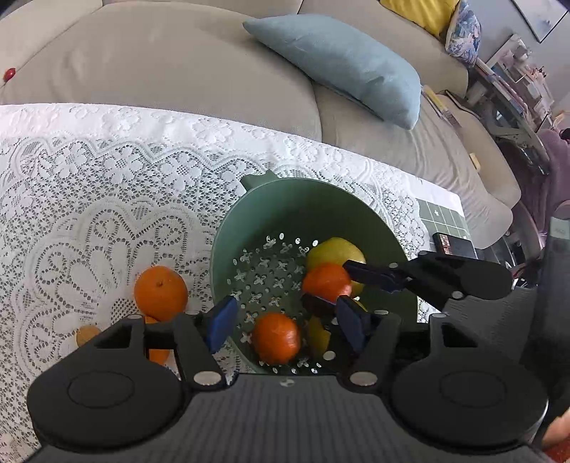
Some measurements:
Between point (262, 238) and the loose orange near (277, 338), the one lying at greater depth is point (262, 238).
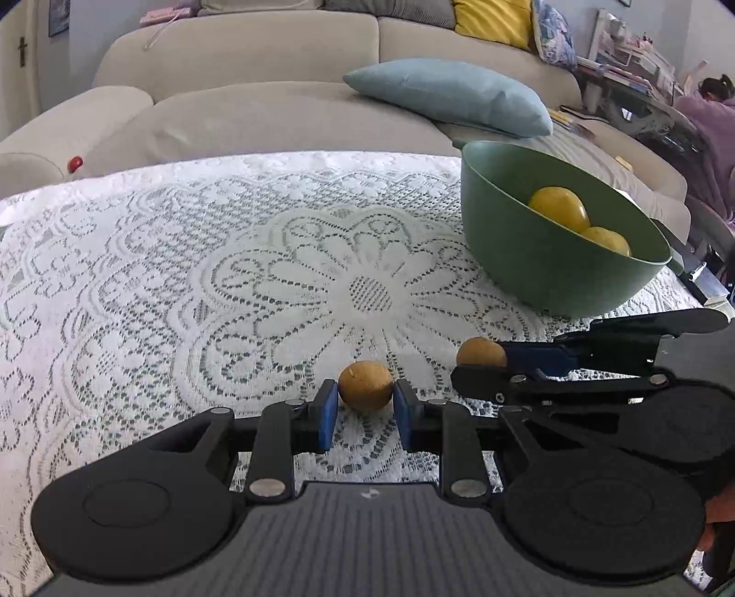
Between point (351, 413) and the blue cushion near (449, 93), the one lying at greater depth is the blue cushion near (449, 93).
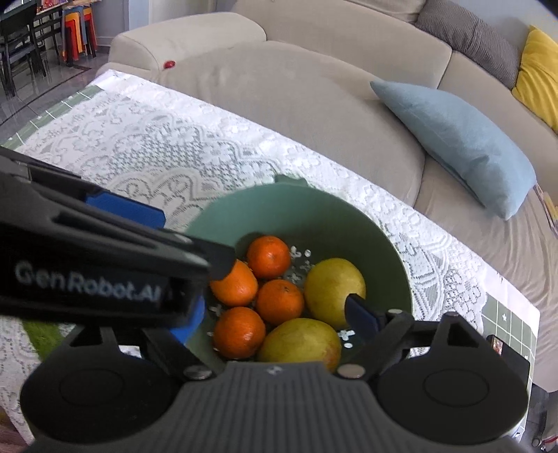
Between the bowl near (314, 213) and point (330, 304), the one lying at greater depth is the bowl near (314, 213).
